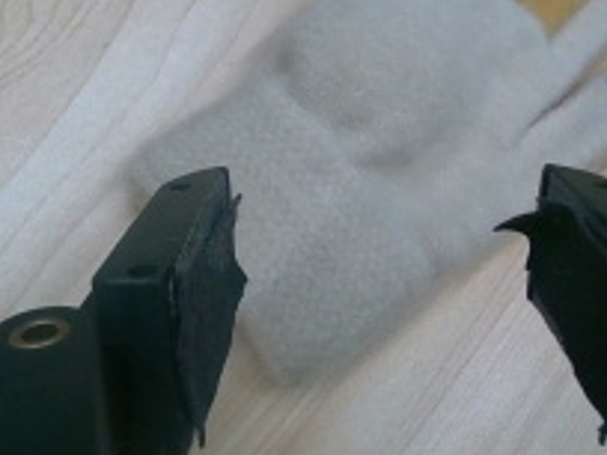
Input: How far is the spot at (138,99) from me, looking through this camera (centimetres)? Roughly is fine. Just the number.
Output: 19
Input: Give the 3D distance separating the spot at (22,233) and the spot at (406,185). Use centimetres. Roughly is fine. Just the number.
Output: 11
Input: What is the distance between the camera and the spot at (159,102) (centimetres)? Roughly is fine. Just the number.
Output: 19
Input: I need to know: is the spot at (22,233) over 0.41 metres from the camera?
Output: no
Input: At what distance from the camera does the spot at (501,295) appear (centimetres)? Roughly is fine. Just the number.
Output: 19
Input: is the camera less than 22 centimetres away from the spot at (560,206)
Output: yes
